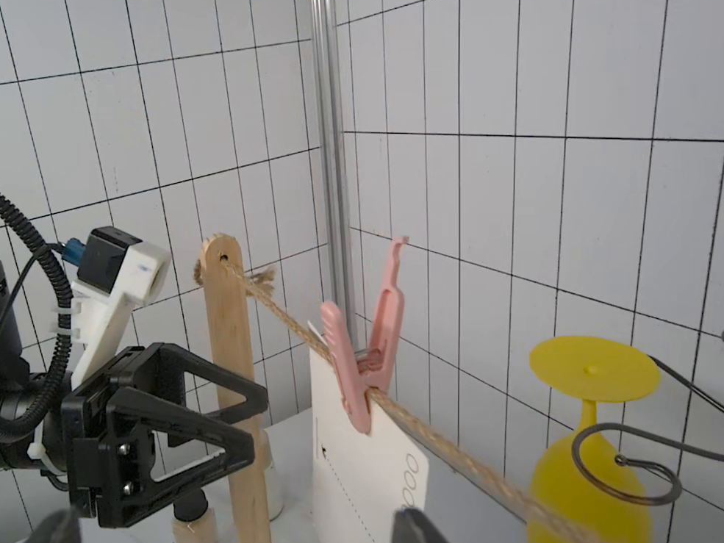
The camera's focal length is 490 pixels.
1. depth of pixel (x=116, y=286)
Somewhere near 260 millimetres.
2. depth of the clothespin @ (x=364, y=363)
Somewhere near 213 millimetres.
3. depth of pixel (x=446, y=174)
Somewhere near 720 millimetres.
